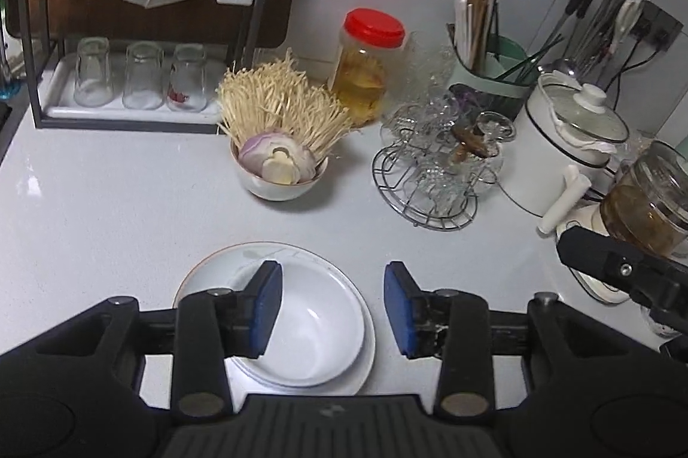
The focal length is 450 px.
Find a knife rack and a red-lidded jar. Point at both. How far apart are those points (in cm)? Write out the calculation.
Knife rack: at (84, 17), depth ≈ 51.8 cm
Red-lidded jar: at (373, 36), depth ≈ 62.8 cm
Gap across the image ≈ 39.6 cm
Depth gap = 62.8 - 51.8 = 11.0 cm
Distance = √(gap across the image² + depth gap²) = √(39.6² + 11.0²) = 41.1 cm
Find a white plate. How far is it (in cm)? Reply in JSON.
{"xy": [316, 341], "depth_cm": 42.6}
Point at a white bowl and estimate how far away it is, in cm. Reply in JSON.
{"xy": [256, 185], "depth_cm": 49.8}
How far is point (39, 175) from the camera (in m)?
0.467
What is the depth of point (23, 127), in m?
0.510
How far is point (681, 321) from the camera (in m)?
0.115
